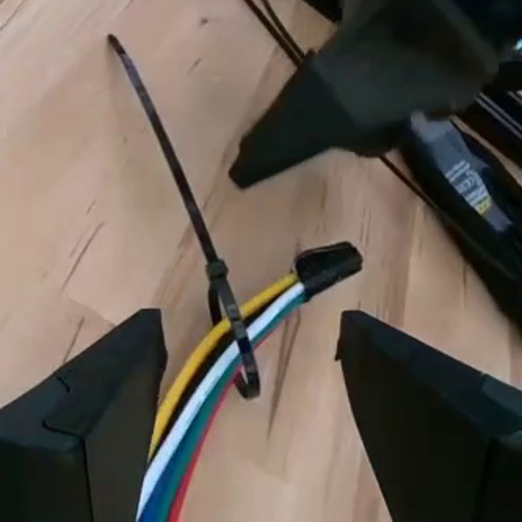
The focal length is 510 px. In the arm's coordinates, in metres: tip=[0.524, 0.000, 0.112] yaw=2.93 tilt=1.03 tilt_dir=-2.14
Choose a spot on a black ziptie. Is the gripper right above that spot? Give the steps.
Black ziptie: at (240, 340)
Going straight down, the gripper lands at: (97, 431)
Error right in the picture ≈ 0.048 m
Error up in the picture ≈ 0.037 m
Picture right, in the arm's axes = (cos(yaw), sin(yaw)) = (cos(2.93), sin(2.93)) = (-0.978, 0.210)
Picture up, in the arm's axes = (-sin(yaw), cos(yaw)) = (-0.210, -0.978)
Move = error right * picture right + error up * picture up = 0.048 * (-0.978, 0.210) + 0.037 * (-0.210, -0.978) = (-0.055, -0.026) m
Target = tip + move = (0.524, 0.000) + (-0.055, -0.026) = (0.469, -0.026) m
Distance to move = sqrt((-0.055)^2 + (-0.026)^2) = 0.061 m
Lined up (within 0.02 m)? 0.061 >= 0.02, so no
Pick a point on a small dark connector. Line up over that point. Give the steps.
Small dark connector: at (331, 264)
Going straight down, the gripper lands at: (97, 431)
Error right in the picture ≈ 0.094 m
Error up in the picture ≈ 0.082 m
Picture right, in the arm's axes = (cos(yaw), sin(yaw)) = (cos(2.93), sin(2.93)) = (-0.978, 0.210)
Picture up, in the arm's axes = (-sin(yaw), cos(yaw)) = (-0.210, -0.978)
Move = error right * picture right + error up * picture up = 0.094 * (-0.978, 0.210) + 0.082 * (-0.210, -0.978) = (-0.109, -0.060) m
Target = tip + move = (0.524, 0.000) + (-0.109, -0.060) = (0.415, -0.060) m
Distance to move = sqrt((-0.109)^2 + (-0.060)^2) = 0.124 m
Lined up to begin with (within 0.02 m)? 0.124 >= 0.02, so no
